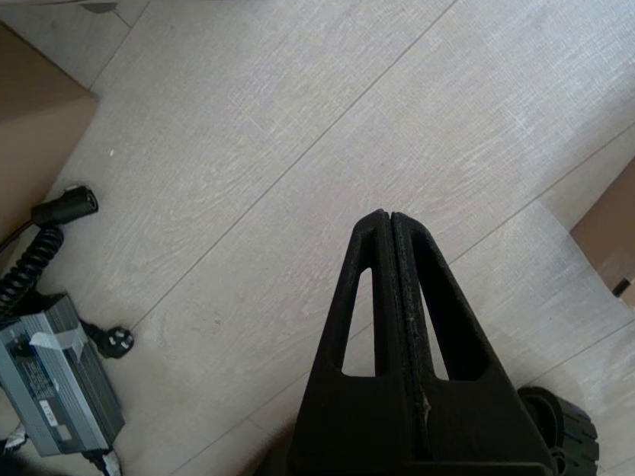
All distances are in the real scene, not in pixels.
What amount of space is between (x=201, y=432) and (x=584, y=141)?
0.640 meters

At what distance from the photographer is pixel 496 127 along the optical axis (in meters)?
0.491

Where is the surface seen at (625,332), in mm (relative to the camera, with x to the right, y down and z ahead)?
(366, 112, 564)

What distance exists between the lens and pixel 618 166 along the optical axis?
0.485 m

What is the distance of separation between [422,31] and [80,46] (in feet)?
1.155

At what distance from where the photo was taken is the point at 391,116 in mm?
505

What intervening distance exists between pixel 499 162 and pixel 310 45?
0.738ft

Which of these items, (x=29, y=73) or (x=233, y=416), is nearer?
(x=29, y=73)

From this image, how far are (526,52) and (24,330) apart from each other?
0.647 metres

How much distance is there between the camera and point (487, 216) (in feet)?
1.746

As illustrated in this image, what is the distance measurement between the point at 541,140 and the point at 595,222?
3.97 inches

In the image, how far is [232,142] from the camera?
54.7cm

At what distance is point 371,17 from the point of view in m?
0.469

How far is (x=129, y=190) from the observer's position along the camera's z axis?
0.592 metres

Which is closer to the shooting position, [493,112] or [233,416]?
[493,112]

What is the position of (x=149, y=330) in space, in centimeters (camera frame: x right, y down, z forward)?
(-22.6, 12.4, 67.3)

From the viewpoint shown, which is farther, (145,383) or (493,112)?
(145,383)

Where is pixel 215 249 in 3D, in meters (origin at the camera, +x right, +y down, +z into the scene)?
(-0.125, 0.014, 0.607)

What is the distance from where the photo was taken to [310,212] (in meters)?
0.567

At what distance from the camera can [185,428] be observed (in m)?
0.741

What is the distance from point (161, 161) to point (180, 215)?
66 mm
